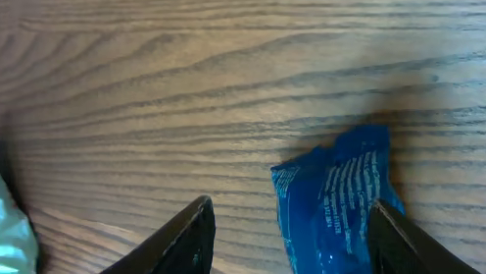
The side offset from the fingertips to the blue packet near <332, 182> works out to 1.7 cm to the right.
